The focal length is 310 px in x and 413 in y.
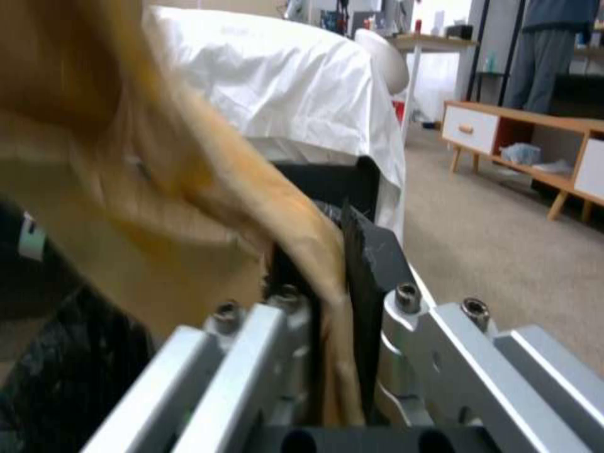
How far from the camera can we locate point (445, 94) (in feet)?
12.711

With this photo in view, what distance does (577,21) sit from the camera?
6.950 feet

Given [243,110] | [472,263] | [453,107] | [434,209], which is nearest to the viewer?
[243,110]

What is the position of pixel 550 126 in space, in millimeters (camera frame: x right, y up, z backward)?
(1283, 390, -1574)

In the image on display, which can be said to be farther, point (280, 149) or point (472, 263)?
point (472, 263)

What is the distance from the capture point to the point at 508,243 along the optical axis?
134.0 cm

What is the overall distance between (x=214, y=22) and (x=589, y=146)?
172.7 centimetres

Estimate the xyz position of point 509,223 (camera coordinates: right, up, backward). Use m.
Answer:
(1.038, 0.014, -1.530)

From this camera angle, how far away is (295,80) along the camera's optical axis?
2.085ft

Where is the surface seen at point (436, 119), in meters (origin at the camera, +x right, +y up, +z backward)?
(1.760, 1.049, -3.999)

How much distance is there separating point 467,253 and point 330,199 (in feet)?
2.593

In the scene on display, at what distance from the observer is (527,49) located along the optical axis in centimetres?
236.2

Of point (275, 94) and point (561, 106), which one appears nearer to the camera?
point (275, 94)

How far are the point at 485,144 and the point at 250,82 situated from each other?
1.845 metres

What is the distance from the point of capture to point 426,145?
3.004 metres

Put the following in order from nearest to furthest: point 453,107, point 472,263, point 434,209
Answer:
1. point 472,263
2. point 434,209
3. point 453,107

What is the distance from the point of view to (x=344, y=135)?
0.661m

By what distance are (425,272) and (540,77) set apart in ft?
6.690

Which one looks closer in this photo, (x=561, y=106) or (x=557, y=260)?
(x=557, y=260)

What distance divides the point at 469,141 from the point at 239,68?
1.933 meters

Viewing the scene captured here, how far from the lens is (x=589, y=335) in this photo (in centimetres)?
87.6

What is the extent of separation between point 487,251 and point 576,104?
3.562ft

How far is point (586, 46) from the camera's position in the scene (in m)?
2.475
